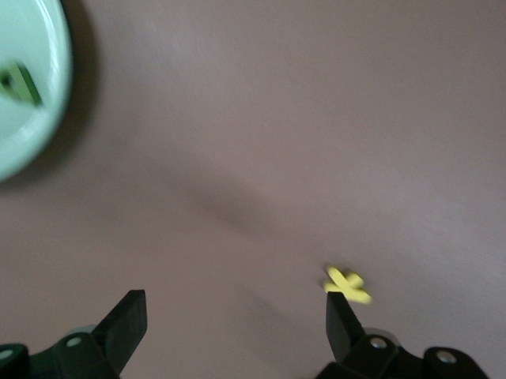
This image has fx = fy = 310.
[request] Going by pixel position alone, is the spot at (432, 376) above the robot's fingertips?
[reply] No.
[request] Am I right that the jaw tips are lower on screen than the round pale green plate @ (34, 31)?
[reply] Yes.
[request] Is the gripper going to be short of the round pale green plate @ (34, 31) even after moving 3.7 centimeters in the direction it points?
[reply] Yes.
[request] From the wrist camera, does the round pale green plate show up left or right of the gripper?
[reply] Left.
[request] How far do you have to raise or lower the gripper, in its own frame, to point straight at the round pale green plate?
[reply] Up by 17.5 centimeters.
